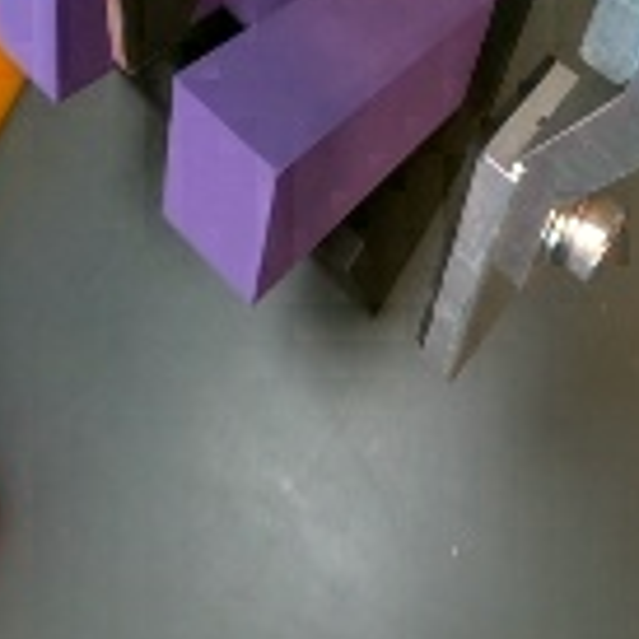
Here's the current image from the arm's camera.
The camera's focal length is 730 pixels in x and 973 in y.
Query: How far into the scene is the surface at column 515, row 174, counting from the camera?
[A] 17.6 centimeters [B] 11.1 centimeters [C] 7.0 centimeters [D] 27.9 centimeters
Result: [B]
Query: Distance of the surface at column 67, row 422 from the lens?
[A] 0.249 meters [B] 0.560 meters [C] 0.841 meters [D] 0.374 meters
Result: [A]
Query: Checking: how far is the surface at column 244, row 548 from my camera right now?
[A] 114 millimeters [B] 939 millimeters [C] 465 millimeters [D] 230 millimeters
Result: [D]
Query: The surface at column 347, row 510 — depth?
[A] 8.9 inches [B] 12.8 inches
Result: [A]
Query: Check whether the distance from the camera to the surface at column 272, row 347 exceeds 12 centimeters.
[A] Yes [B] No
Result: [A]
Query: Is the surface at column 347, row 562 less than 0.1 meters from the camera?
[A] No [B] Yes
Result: [A]
